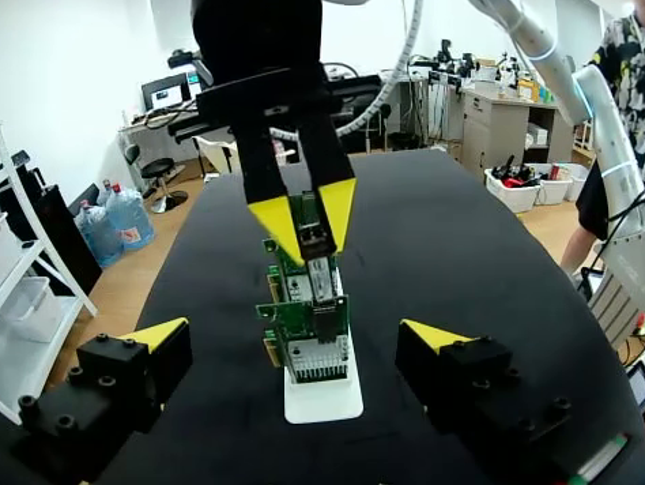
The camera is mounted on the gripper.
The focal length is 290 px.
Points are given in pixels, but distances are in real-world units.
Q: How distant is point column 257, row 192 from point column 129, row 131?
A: 284 cm
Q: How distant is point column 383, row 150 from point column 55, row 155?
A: 282 cm
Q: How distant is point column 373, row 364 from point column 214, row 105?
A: 30 cm
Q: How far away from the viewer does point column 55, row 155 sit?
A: 133 cm
